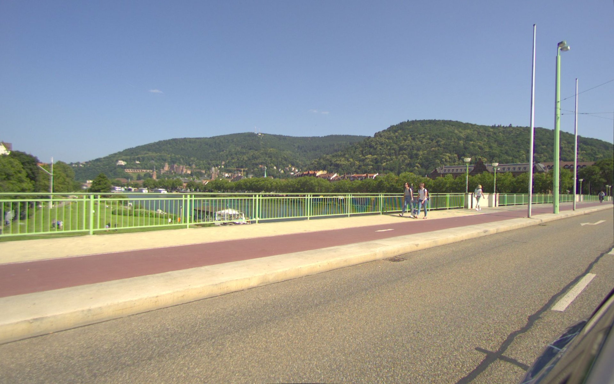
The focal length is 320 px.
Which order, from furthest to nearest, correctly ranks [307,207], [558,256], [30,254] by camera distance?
[307,207]
[558,256]
[30,254]

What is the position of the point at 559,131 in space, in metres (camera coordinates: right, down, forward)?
(16.66, -3.59, 20.65)

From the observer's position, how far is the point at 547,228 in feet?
43.4

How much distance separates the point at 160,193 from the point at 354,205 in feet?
27.8

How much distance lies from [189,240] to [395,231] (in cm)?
606

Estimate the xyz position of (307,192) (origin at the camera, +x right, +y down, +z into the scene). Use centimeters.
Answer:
(18, 17, 1266)

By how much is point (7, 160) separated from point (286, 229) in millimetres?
80715

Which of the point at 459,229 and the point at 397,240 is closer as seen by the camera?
the point at 397,240

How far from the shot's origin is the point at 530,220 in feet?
48.6

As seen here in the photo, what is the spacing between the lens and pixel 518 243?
30.9 feet

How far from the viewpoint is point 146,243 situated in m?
7.17

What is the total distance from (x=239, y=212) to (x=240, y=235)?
2.11 m

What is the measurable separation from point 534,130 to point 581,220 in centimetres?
540

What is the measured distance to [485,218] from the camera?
15109 mm

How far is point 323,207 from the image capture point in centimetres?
1321

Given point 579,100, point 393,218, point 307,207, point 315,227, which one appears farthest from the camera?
point 579,100

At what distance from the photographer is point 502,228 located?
1214 cm

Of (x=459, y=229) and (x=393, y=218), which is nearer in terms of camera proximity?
(x=459, y=229)

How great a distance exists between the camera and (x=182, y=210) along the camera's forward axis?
943cm

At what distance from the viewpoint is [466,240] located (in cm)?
978

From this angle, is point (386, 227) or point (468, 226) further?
point (468, 226)

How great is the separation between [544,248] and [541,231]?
467 cm

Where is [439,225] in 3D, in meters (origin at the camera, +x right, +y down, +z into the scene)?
(5.14, 1.33, 11.93)
